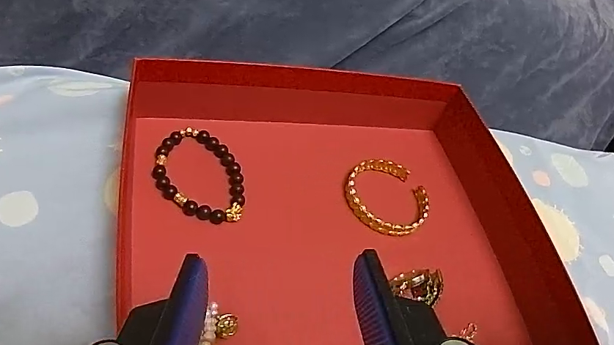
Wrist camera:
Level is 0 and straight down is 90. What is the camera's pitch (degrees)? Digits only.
46
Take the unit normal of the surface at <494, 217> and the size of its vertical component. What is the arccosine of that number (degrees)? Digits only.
90
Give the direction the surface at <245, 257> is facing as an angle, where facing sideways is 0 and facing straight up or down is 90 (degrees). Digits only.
88
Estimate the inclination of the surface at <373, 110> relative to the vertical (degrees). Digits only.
7
